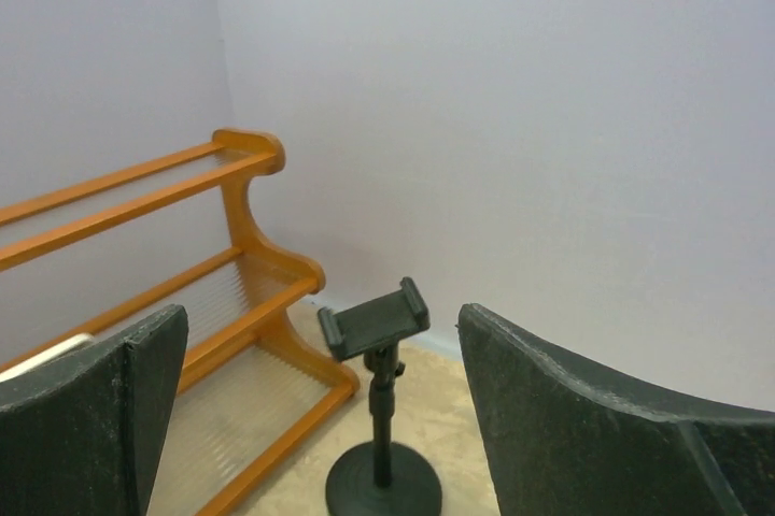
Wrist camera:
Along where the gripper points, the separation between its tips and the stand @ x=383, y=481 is 0.03m.
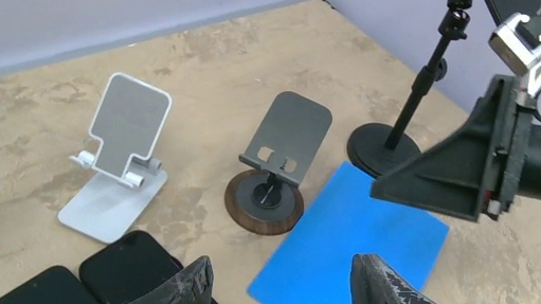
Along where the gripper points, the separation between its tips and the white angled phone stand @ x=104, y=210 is 0.21m.
